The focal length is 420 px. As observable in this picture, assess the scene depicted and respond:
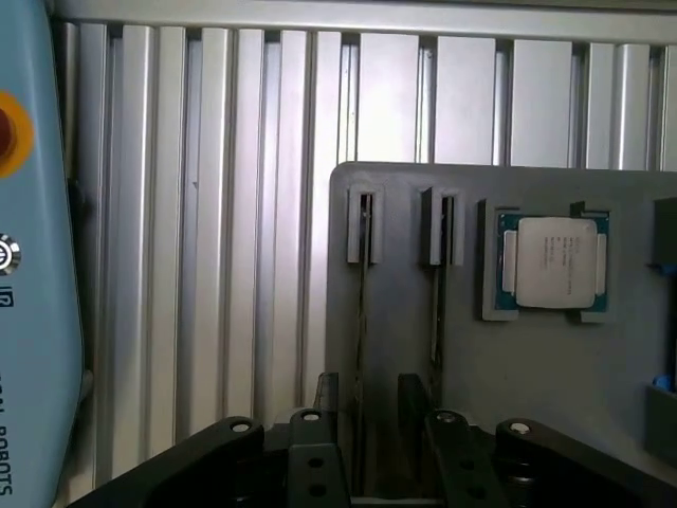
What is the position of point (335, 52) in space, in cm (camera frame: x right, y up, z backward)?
(-0.1, 10.7, -21.4)

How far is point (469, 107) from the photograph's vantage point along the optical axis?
21.4cm

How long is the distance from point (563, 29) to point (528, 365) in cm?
17.4

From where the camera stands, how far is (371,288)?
0.676ft

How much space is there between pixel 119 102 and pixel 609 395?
0.292 meters

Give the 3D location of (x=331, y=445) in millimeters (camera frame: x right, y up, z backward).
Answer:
(-1, -41, -92)

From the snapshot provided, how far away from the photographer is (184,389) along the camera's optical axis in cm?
21.5

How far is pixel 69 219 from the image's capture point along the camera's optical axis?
182mm

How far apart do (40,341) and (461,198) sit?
19.2 cm

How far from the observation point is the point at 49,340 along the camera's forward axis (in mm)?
177

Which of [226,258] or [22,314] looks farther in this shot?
[226,258]

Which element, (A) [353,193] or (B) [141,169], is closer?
(A) [353,193]

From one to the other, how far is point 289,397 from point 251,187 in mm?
110

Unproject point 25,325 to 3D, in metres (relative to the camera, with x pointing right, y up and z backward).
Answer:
(-0.133, -0.028, -0.175)

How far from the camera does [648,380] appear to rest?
0.207 m

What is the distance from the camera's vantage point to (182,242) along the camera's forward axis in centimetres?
21.5

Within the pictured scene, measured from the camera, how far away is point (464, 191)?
20.5cm

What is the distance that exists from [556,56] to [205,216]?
200 mm

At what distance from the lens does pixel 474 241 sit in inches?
8.08

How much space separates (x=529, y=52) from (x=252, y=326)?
7.95 inches

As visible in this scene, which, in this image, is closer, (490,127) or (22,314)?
(22,314)
